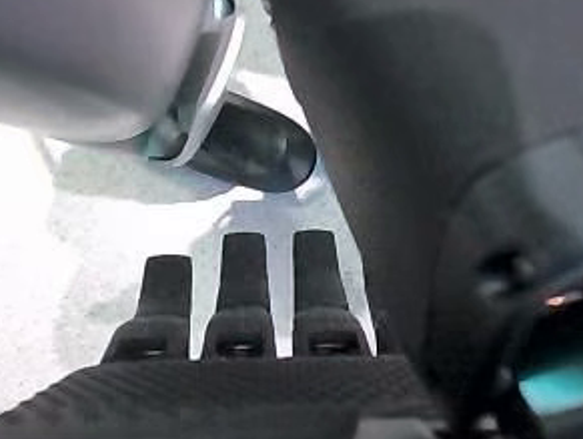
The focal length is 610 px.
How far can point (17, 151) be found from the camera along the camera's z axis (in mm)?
472

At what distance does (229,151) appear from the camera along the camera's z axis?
0.453 metres

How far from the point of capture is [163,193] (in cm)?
48.5

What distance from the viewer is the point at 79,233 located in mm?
479

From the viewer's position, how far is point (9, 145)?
0.471m
